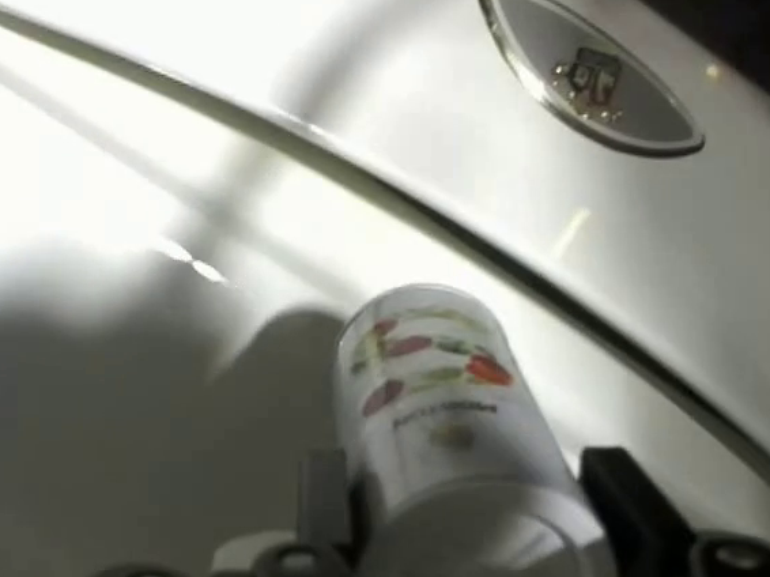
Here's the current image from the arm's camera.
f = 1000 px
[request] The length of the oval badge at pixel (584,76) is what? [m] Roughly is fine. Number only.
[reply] 0.10
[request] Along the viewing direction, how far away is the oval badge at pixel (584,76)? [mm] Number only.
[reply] 366
